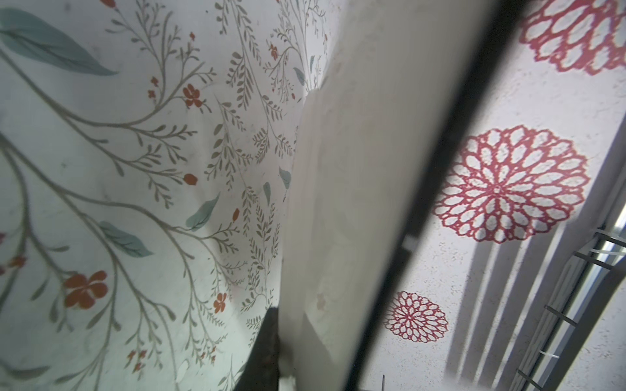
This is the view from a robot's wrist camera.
### Please tell me the depth of the spot at pixel (x=346, y=364) as seen from the camera.
[A] 188 mm
[B] 63 mm
[C] 109 mm
B

### Between the spot at pixel (x=275, y=274) and the spot at pixel (x=36, y=179), which is further from where the shot was taken?
[A] the spot at pixel (x=36, y=179)
[B] the spot at pixel (x=275, y=274)
B

### Please estimate how far the spot at pixel (x=36, y=179) lies from the spot at pixel (x=275, y=274).
[A] 199 mm
[B] 113 mm
[C] 64 mm
A

